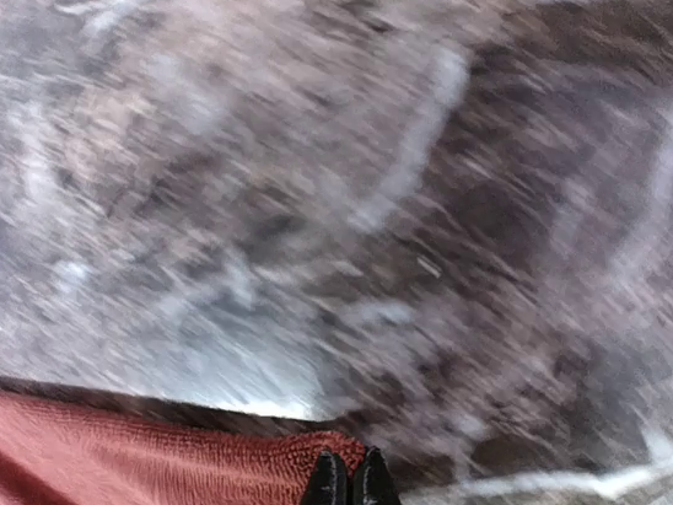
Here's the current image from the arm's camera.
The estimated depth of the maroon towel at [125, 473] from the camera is 4.4 in.
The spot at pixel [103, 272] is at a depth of 4.0 in.
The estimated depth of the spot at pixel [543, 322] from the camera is 3.2 in.
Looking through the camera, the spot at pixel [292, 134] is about 3.3 in away.
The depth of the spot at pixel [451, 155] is 3.1 in.
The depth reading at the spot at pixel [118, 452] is 4.3 in.
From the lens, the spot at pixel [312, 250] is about 3.5 in away.
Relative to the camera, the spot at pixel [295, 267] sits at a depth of 3.5 in.
